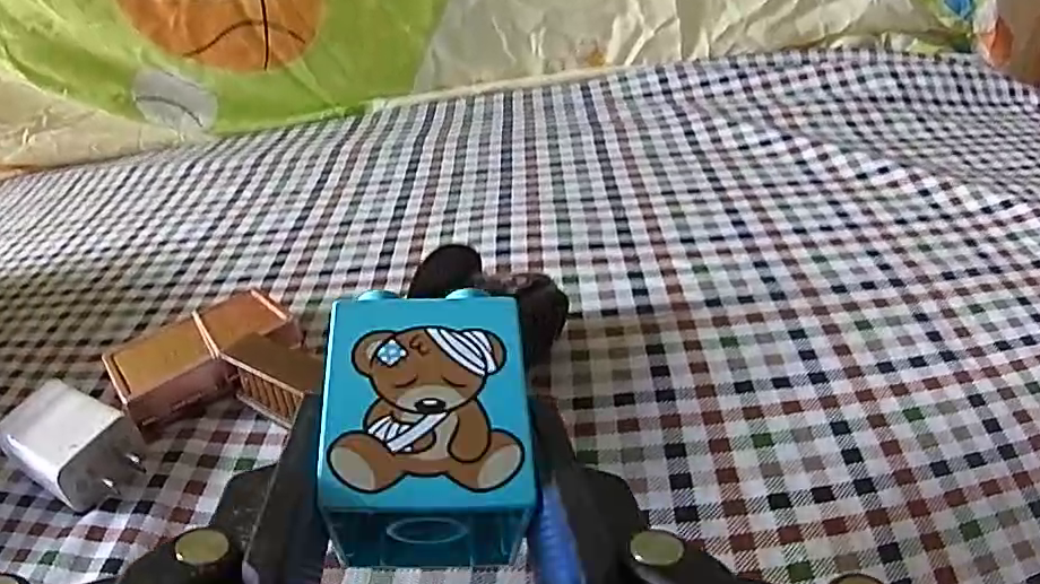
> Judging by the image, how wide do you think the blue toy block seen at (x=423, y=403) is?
3.1cm
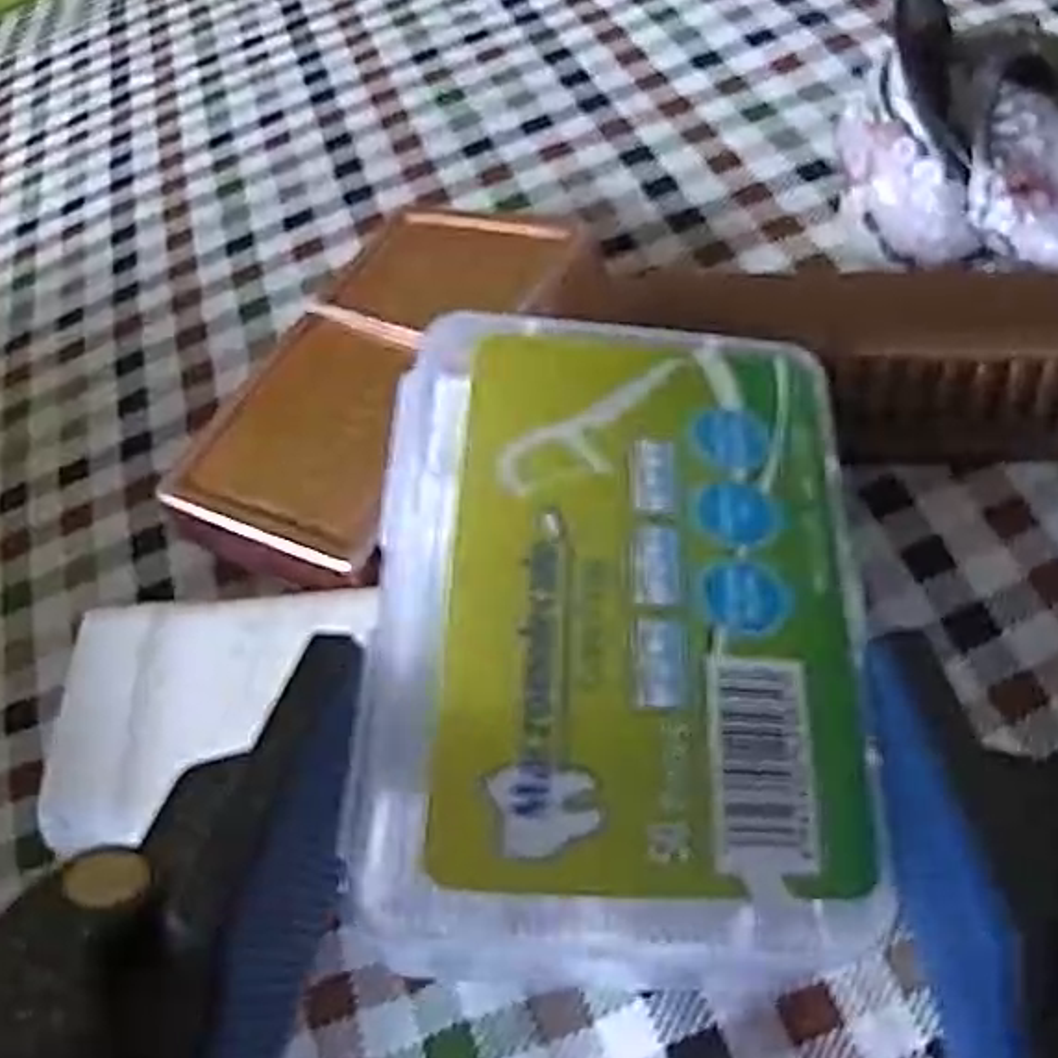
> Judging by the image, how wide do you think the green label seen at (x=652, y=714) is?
4.2cm
